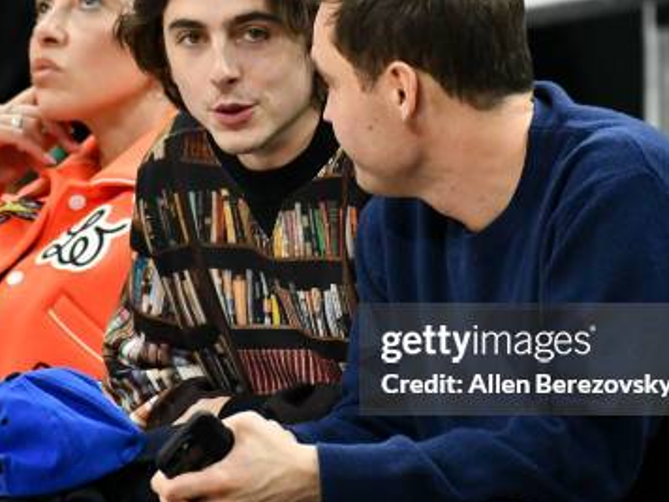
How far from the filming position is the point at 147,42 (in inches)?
293

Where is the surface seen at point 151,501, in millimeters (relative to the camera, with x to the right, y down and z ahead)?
(-245, 335, 6580)

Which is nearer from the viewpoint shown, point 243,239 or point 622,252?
point 622,252

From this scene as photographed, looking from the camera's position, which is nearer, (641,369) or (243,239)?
(641,369)

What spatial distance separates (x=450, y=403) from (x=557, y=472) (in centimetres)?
42

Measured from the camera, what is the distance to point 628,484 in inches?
236

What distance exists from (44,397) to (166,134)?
961 mm

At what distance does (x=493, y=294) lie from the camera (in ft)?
20.6

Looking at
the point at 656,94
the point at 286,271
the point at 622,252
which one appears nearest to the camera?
the point at 622,252

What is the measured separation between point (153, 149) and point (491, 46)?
138 cm

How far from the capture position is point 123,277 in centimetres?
765

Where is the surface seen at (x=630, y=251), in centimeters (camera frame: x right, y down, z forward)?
(36, 0, 596)

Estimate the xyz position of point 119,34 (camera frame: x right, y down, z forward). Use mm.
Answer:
(-331, -332, 7557)

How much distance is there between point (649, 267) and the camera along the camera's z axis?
595cm

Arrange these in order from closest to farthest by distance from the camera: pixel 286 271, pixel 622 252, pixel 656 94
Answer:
1. pixel 622 252
2. pixel 286 271
3. pixel 656 94

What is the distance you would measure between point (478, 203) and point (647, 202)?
0.36 metres

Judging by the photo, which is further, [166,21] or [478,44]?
[166,21]

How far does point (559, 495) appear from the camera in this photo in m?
5.92

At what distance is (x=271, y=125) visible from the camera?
7050 millimetres

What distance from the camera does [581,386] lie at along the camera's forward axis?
5995 mm

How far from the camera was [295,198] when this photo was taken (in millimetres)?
7070

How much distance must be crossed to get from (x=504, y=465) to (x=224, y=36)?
4.49ft

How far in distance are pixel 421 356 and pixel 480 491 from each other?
18.8 inches
